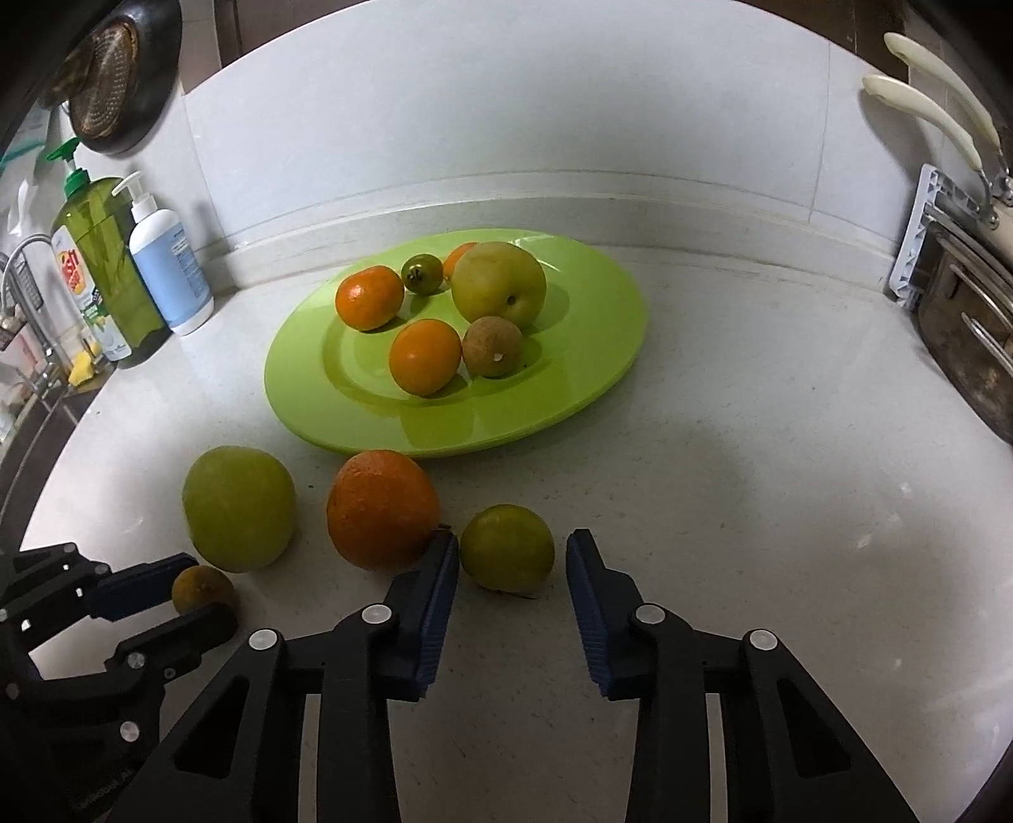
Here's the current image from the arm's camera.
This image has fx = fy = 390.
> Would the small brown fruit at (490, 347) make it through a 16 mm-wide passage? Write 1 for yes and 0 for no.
0
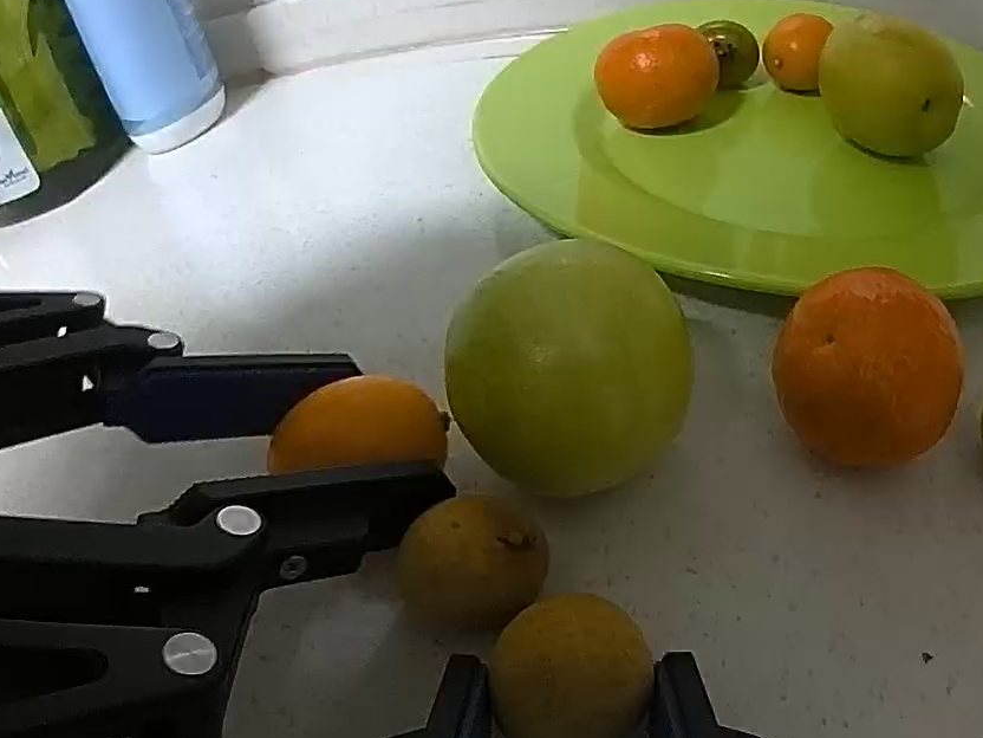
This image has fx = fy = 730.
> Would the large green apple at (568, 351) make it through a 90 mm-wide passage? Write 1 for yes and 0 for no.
1
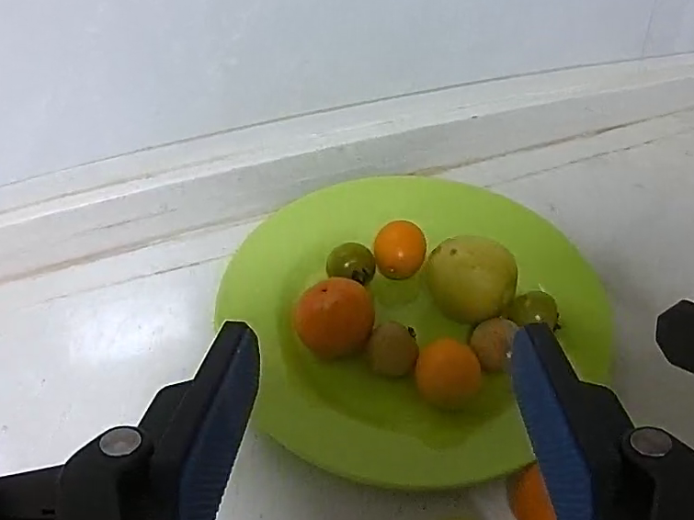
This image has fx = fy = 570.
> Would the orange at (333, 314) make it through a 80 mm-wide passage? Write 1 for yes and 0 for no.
1
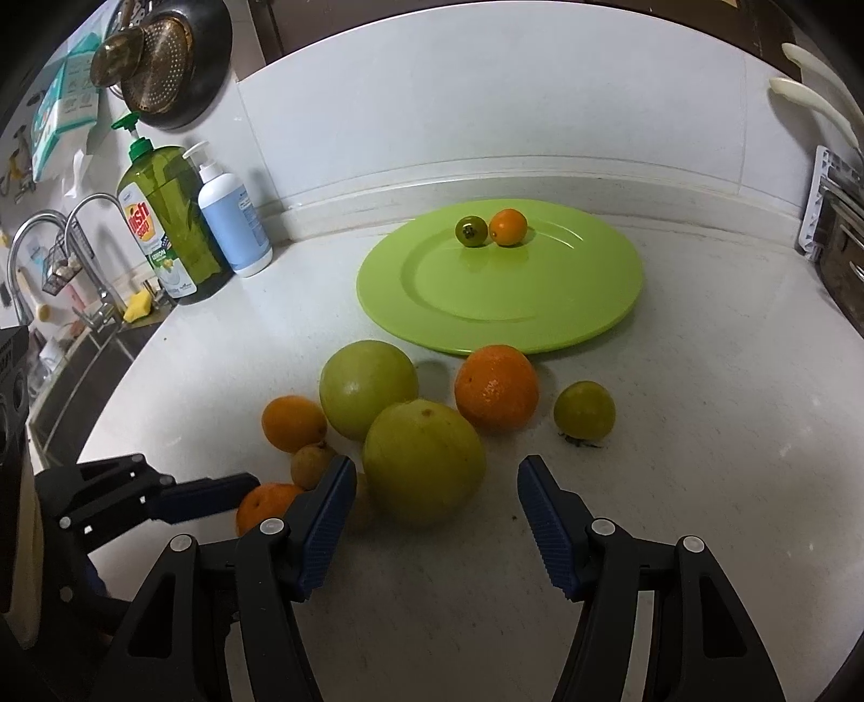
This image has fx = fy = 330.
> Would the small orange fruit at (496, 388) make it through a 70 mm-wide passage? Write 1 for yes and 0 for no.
1
